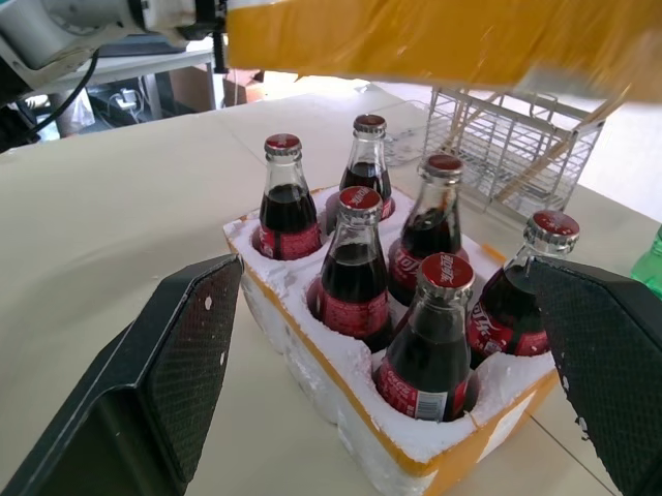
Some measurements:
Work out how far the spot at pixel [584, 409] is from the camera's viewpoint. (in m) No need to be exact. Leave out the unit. 0.08
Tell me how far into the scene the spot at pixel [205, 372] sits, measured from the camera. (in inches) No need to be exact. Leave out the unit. 3
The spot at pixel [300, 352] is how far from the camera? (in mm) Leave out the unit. 304
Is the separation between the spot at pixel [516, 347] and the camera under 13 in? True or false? true
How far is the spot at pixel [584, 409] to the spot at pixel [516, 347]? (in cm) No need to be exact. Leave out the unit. 20
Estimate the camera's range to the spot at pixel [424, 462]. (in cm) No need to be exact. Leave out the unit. 21
